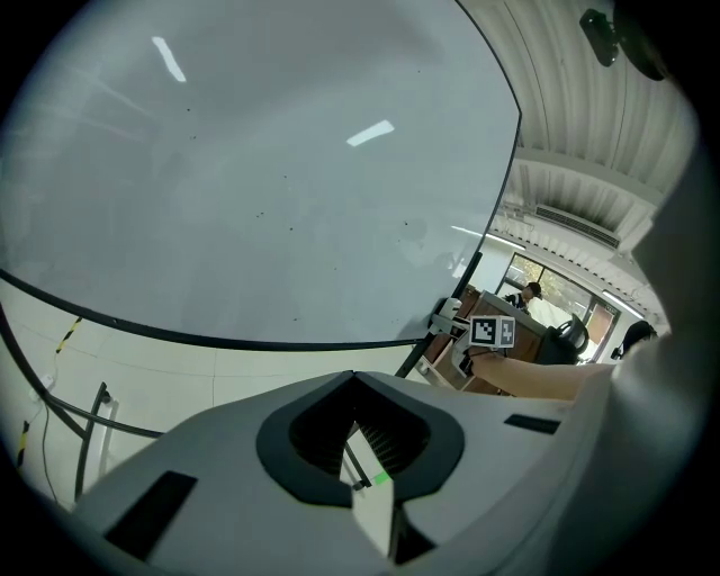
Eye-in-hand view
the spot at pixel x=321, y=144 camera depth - 16 cm
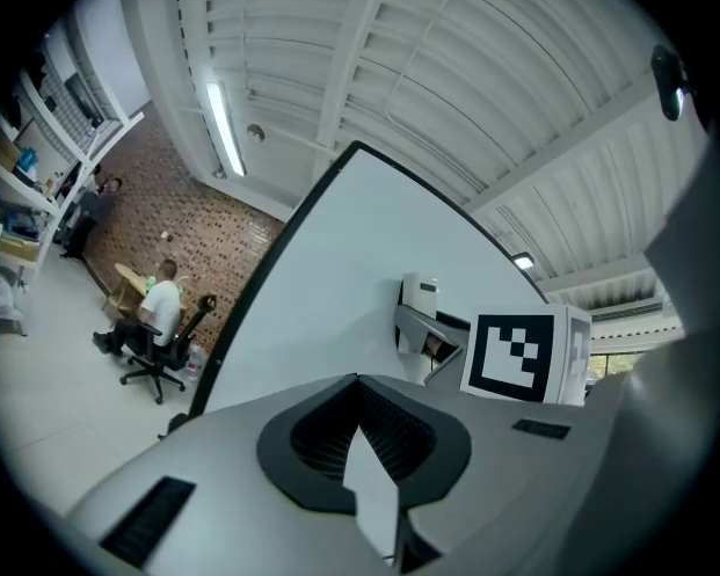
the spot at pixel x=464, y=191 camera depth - 141 cm
